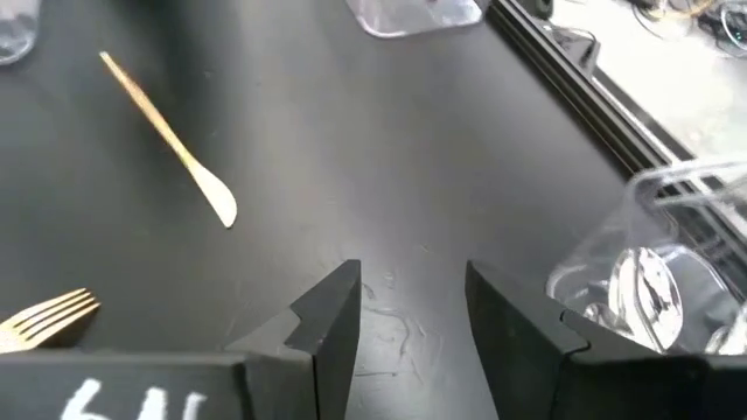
Question: Imagine looking back at the camera from the far side of the scene. Would the gold fork at column 42, row 320 be on your right or left compared to the slim gold utensil at column 218, row 196?
Answer: Right

Question: Should an alarm that triggers when the gold fork at column 42, row 320 is left of the gripper in the camera view stay silent?
Answer: No

Question: If the gripper visits the slim gold utensil at column 218, row 196 and then comes home, is the outward part of the trip rightward as seen from the wrist camera?
Answer: No

